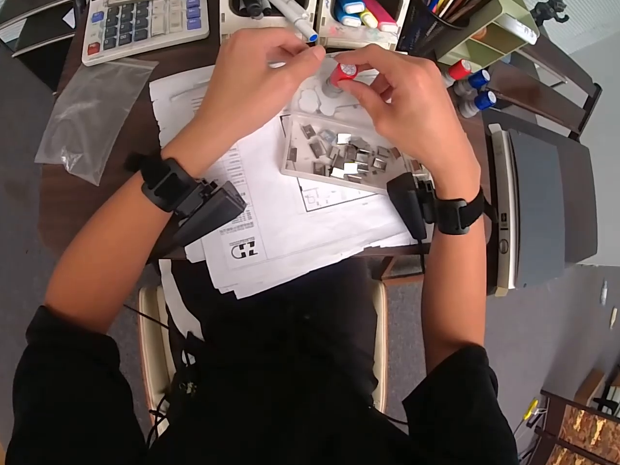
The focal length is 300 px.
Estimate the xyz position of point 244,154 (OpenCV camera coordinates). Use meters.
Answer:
(-0.065, -0.079, 0.289)

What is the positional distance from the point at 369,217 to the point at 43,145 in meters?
0.379

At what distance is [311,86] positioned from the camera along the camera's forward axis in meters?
0.302

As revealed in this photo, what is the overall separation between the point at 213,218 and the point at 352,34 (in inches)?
10.31

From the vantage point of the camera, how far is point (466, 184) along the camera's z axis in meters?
0.234

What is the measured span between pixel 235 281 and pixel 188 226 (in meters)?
0.074

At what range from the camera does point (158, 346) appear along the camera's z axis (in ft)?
1.728

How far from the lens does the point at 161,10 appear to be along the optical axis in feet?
0.806

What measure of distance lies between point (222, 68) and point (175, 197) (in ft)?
0.355

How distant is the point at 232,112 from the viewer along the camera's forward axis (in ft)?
0.655

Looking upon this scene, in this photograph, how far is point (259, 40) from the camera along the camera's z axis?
0.640ft

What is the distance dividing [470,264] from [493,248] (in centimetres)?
33.0

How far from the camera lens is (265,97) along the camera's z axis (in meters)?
0.201

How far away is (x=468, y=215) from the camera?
246mm

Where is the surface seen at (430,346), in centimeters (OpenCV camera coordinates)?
(15.6, 14.6, 34.3)

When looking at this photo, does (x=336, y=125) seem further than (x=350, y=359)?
No

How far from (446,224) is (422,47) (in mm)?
257

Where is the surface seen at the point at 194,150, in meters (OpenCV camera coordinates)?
(-0.085, -0.061, 0.204)

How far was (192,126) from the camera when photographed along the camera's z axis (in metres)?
0.207
